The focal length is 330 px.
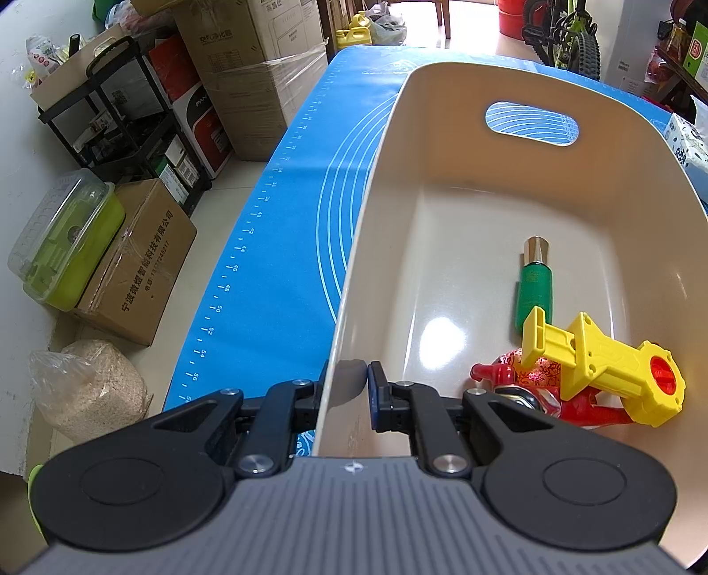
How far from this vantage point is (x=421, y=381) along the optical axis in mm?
200

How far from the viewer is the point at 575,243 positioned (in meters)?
0.232

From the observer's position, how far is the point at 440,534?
1.58 inches

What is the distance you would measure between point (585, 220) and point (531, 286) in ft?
0.374

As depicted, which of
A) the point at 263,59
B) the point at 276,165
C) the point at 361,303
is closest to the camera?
the point at 361,303

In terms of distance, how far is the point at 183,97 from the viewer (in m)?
0.727

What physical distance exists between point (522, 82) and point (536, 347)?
0.186 m

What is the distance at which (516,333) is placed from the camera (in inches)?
8.10

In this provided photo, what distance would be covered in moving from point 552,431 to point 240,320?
0.727 ft

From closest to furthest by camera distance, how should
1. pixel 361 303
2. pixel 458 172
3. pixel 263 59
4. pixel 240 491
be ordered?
pixel 240 491 → pixel 361 303 → pixel 458 172 → pixel 263 59

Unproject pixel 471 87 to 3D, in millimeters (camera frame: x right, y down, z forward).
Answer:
(83, -145, 198)

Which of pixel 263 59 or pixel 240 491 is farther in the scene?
pixel 263 59

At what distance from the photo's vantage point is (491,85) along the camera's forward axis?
0.192 m

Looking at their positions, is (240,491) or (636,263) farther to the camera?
(636,263)

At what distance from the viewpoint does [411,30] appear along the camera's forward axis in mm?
1434

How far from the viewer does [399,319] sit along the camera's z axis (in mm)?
214

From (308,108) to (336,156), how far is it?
0.112 m

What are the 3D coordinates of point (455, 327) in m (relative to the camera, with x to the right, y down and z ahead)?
(0.065, 0.027, 0.214)

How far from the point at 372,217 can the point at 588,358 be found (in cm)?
11.8

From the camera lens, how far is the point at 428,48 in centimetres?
42.9

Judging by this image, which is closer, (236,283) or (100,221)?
(236,283)

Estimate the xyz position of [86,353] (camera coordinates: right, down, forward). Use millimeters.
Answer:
(-635, 154, 568)

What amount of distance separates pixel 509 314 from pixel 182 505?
0.722 ft
